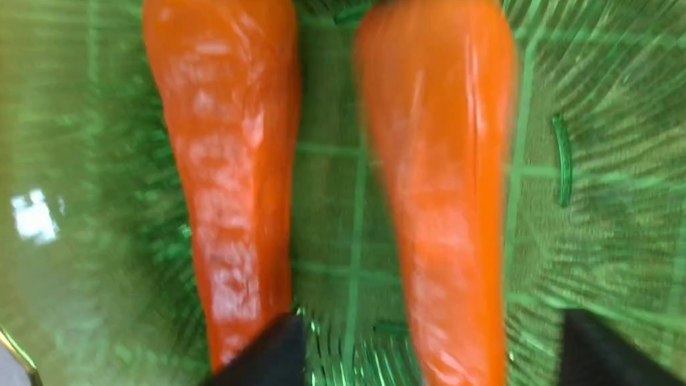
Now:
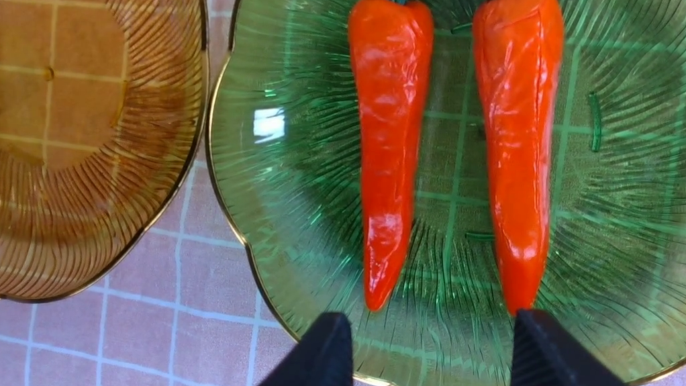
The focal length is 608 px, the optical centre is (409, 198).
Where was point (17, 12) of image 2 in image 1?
out of view
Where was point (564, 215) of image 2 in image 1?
[520, 299]
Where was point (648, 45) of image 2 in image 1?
[644, 38]
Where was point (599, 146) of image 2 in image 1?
[569, 197]
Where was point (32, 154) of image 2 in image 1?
out of view
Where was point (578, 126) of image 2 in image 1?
[536, 166]
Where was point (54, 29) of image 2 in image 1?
out of view
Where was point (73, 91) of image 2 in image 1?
out of view
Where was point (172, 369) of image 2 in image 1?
out of view
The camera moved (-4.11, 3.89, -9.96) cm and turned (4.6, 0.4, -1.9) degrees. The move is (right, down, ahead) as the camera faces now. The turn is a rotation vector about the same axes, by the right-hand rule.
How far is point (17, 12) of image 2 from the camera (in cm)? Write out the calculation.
In image 1: out of view, so can't triangulate
Depth by eye ~ 34.1 cm
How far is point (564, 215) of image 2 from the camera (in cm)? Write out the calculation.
In image 1: (520, 299)
Lens distortion: small
Without the rotation = (520, 299) rotated by (-4.6, -0.4, 1.9) degrees = (513, 353)
Shift in y = 353 - 215 = 138 px
Pixels from centre = 353 - 198 = 155 px
Depth = (focal length * move down - pixels from centre * move ahead) / shift = (608 * 3.89 - 155 * (-9.96)) / 138 = (2365.12 - (-1543.8)) / 138 = 3908.92 / 138 = 28.3 cm
